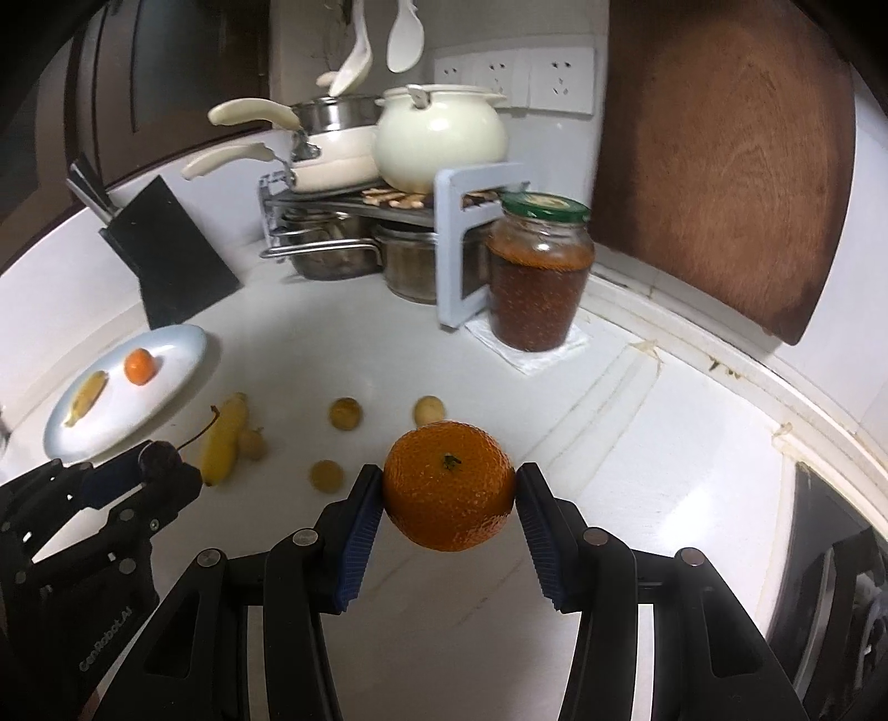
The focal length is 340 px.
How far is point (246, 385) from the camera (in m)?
0.304
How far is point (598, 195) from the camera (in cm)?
30.7
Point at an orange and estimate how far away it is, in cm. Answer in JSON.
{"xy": [448, 479], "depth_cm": 10.3}
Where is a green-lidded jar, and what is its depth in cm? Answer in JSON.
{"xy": [541, 246], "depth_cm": 26.6}
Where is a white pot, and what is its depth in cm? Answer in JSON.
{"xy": [430, 128], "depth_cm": 27.7}
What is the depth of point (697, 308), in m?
0.309
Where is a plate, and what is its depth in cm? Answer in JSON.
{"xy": [183, 341], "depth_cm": 34.5}
